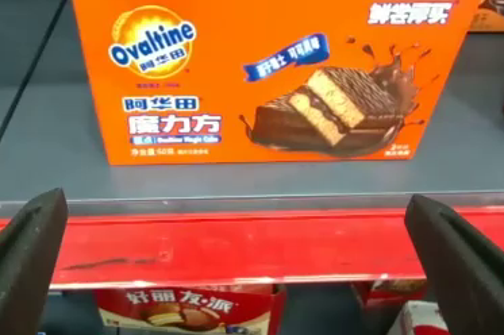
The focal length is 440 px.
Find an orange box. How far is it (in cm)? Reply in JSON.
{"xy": [254, 68], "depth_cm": 21.1}
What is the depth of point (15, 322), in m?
0.087
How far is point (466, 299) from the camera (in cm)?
9.4
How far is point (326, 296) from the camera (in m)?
0.662
